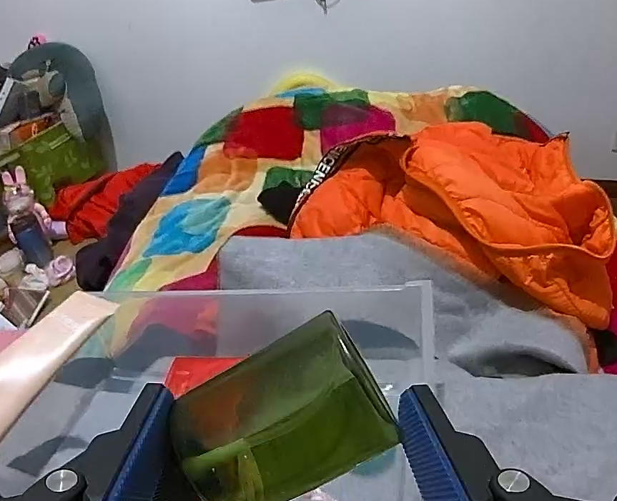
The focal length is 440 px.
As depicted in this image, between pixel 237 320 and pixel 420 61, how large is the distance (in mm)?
1522

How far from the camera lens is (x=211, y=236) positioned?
0.660 meters

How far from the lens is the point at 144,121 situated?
1.791 meters

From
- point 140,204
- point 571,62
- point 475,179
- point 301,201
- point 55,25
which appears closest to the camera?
point 475,179

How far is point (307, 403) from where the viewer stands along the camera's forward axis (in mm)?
100

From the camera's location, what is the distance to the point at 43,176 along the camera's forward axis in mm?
1473

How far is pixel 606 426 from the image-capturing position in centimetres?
20.9

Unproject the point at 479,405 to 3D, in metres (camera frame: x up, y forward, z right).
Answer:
(-0.091, 0.240, 0.104)

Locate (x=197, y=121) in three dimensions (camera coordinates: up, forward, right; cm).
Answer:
(54.8, 177.3, -45.9)

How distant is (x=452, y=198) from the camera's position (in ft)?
1.361

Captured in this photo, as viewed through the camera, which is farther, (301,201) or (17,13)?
(17,13)

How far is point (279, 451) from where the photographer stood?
0.100 m

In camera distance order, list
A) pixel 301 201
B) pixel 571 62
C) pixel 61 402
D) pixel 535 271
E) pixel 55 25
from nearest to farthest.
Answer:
pixel 61 402 → pixel 535 271 → pixel 301 201 → pixel 571 62 → pixel 55 25

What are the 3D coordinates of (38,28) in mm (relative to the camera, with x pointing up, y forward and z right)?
(1039, 1548, -1196)

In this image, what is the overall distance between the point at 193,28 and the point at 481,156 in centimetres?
147.2

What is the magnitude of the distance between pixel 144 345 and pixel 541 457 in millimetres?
279

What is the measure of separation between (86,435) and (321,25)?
157.1 centimetres

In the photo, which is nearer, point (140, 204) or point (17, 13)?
point (140, 204)

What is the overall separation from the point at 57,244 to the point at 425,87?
138.9 centimetres

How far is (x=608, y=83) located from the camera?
1379 mm

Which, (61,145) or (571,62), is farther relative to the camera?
(61,145)

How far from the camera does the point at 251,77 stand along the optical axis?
1.642 meters

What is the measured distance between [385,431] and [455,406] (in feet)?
0.548
